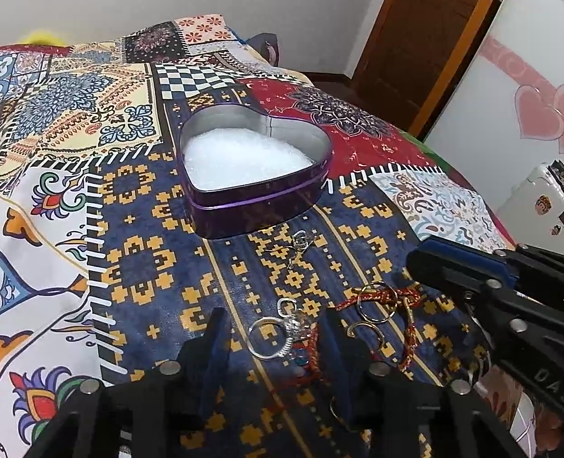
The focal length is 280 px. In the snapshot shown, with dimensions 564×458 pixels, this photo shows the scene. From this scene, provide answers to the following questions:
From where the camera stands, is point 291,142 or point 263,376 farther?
point 291,142

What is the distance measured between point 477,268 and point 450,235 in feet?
0.253

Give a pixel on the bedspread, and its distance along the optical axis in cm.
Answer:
[49,226], 12.9 cm

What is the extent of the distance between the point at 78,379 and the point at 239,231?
4.43 inches

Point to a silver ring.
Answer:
(275, 337)

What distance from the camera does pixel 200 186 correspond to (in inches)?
5.71

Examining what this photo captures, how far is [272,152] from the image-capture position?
0.183 m

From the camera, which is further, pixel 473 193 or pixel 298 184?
pixel 473 193

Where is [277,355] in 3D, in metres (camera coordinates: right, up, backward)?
(-0.002, -0.057, -0.116)

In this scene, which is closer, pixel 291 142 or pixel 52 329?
pixel 52 329

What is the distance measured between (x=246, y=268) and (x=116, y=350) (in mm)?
77

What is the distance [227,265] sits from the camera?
0.142 metres

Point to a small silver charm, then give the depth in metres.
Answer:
(298, 242), 0.159 metres

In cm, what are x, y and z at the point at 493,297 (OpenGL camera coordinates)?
(8.8, -2.6, -8.8)

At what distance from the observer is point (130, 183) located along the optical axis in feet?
0.558

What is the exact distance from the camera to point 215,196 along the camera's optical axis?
0.433 feet

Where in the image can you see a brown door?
(425, 23)

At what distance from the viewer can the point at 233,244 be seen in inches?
6.02

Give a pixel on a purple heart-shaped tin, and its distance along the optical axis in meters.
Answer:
(257, 172), 0.168 meters

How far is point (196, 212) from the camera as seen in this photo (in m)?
0.138

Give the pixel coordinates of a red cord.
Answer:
(379, 303)

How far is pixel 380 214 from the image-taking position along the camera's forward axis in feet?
0.578

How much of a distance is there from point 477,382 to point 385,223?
117 mm
